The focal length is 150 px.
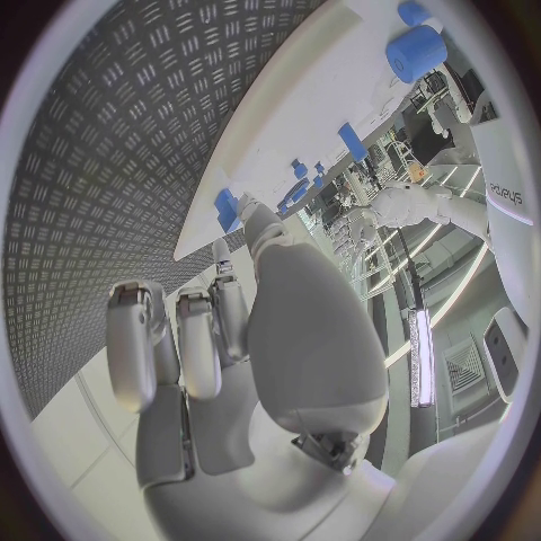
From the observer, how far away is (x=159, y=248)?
126 millimetres

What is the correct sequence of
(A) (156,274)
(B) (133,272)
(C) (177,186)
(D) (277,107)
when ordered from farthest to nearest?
(A) (156,274)
(B) (133,272)
(C) (177,186)
(D) (277,107)

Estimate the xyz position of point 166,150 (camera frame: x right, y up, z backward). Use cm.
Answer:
(-5.2, 5.0, -6.0)

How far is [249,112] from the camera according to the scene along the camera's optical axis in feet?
0.217

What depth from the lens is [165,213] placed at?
0.320 ft

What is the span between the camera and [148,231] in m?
0.096

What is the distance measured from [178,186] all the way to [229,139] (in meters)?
0.043

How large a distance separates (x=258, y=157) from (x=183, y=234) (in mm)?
94

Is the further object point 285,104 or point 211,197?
point 211,197

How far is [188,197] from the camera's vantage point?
0.346ft

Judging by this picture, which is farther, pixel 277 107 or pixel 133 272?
pixel 133 272

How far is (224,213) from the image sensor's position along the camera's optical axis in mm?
120

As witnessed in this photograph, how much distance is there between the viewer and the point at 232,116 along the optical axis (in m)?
0.070

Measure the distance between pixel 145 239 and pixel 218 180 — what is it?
0.070 m

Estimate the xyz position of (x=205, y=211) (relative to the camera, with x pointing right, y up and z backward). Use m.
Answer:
(-0.055, 0.044, -0.130)

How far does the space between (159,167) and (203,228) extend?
0.303 feet

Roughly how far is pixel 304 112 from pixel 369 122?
8.88 inches

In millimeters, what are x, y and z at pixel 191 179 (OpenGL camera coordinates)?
(-52, 51, -92)

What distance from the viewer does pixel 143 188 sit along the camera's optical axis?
66 millimetres

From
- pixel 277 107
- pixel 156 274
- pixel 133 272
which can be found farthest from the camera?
pixel 156 274

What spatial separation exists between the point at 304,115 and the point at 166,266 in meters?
0.192

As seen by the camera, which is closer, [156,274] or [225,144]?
[225,144]

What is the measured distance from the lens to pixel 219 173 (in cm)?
9.9
